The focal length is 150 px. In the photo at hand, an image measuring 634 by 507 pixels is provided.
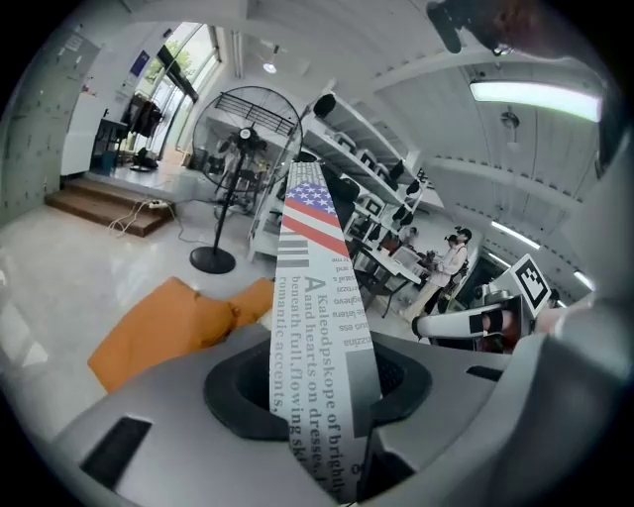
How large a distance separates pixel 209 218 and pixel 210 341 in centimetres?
180.4

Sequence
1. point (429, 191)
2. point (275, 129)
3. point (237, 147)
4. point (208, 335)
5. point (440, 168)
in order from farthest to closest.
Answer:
point (275, 129) → point (429, 191) → point (440, 168) → point (237, 147) → point (208, 335)

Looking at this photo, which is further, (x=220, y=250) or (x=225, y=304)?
(x=220, y=250)

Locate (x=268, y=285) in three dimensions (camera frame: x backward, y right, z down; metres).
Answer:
(-0.763, -0.252, 0.167)

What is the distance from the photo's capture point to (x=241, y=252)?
5.221ft

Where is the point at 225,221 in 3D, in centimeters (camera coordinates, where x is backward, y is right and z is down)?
(-175.2, -118.7, -42.9)

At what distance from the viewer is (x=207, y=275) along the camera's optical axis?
103.0cm

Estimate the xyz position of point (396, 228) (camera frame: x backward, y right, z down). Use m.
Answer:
(-2.114, 1.221, -0.398)

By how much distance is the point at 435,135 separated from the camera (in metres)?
1.748

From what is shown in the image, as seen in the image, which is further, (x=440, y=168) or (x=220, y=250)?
(x=440, y=168)

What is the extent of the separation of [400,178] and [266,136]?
6493 millimetres

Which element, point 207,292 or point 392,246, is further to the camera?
point 392,246

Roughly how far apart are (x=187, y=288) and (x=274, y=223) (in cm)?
181.3

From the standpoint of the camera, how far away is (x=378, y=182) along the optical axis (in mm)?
1658

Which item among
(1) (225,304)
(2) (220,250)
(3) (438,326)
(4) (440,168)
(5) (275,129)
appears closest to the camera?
(3) (438,326)

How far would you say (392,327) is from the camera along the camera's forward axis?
162.0cm

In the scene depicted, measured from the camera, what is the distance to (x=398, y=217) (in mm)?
1959

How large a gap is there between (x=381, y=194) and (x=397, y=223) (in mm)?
512

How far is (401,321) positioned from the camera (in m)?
1.868

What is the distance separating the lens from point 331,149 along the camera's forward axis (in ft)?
4.480

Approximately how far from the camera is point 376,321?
62.65 inches

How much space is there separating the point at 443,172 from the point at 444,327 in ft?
12.738

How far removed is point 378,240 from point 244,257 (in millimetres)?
1775
